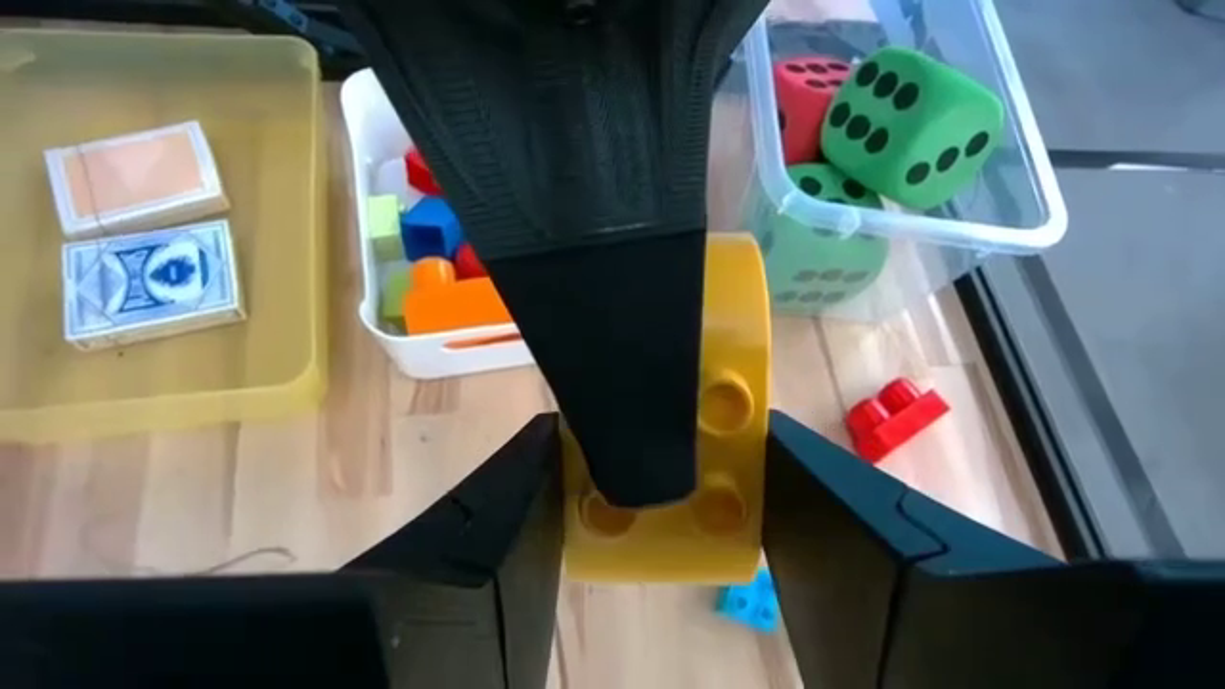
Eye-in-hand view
width across the red block at (x=887, y=420)	3.8 cm
width of the green block at (x=912, y=131)	10.4 cm
the red block at (x=887, y=420) depth from viewpoint	41.8 cm
the red block at (x=887, y=420) longest dimension	6.4 cm
